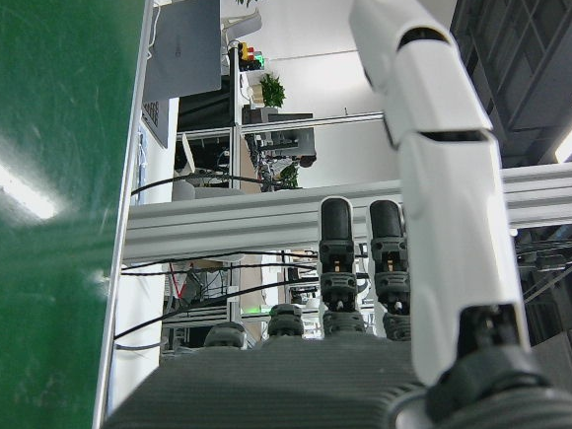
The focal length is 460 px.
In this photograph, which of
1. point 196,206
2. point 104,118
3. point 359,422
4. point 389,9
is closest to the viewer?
point 359,422

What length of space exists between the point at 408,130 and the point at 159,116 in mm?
1269

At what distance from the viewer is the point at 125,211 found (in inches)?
14.57

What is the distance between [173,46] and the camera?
46.39 inches

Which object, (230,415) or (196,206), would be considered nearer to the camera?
(230,415)

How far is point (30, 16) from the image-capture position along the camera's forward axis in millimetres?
248

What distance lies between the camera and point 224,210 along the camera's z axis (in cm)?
49.6

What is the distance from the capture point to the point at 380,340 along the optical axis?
119mm

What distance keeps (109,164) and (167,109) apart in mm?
1106

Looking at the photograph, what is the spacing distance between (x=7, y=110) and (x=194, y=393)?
0.196 meters

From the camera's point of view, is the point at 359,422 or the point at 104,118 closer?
the point at 359,422

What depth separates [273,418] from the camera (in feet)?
0.282

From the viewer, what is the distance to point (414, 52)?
0.114m

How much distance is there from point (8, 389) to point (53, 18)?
0.678 ft

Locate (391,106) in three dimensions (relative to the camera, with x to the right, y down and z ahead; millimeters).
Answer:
(27, -28, 116)

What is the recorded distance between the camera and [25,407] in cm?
22.4

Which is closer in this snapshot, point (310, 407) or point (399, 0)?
point (310, 407)

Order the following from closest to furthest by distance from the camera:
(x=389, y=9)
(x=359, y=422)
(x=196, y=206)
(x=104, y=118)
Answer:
(x=359, y=422) < (x=389, y=9) < (x=104, y=118) < (x=196, y=206)

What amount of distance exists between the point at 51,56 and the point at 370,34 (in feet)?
0.710

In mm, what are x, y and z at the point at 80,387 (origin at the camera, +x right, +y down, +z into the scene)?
(-125, 105, 280)

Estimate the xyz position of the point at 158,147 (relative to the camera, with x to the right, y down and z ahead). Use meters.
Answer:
(-0.350, -0.184, 1.260)

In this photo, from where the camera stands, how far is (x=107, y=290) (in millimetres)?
326

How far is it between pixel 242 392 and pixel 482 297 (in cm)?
5.1
